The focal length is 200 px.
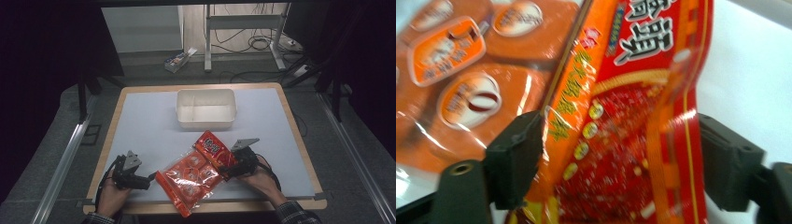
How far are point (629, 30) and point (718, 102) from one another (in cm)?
6.9

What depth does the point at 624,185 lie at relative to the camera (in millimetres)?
74

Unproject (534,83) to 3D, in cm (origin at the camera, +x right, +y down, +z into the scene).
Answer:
(-3.5, -1.7, 11.9)

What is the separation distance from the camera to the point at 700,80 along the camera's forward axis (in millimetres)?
129

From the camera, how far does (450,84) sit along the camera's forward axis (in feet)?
0.400

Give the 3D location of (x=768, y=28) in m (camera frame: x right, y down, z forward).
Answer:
(0.120, -0.057, 0.139)

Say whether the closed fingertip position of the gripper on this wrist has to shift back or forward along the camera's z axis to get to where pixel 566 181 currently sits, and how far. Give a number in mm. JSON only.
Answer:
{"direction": "back", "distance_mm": 24}

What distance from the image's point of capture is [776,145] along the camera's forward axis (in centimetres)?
10.5

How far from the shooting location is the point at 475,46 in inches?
5.31

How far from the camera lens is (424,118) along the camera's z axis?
117 mm

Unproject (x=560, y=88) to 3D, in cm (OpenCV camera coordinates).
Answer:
(-1.9, -1.4, 11.9)

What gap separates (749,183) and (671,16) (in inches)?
3.56

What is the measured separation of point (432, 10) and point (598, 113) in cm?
16.7

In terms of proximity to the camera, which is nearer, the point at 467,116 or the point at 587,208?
the point at 587,208

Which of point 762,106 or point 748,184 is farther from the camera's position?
point 762,106

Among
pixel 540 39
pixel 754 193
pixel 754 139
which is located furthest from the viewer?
pixel 540 39

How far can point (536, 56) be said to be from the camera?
128mm

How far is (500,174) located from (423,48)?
0.133 metres

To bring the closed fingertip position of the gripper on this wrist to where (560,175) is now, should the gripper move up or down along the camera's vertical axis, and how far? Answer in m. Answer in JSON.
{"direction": "down", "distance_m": 0.024}

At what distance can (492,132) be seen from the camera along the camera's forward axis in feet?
0.349

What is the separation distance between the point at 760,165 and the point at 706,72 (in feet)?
0.270

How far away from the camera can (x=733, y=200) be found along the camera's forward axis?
0.222 feet

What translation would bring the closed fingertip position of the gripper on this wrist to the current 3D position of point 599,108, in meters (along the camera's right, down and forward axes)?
(-0.006, -0.008, -0.003)

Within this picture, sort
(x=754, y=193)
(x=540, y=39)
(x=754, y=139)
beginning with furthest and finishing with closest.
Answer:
(x=540, y=39), (x=754, y=139), (x=754, y=193)

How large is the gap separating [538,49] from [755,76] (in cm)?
13.7

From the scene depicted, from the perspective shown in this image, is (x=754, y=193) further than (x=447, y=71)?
No

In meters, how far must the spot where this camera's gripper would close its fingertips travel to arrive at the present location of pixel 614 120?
0.015
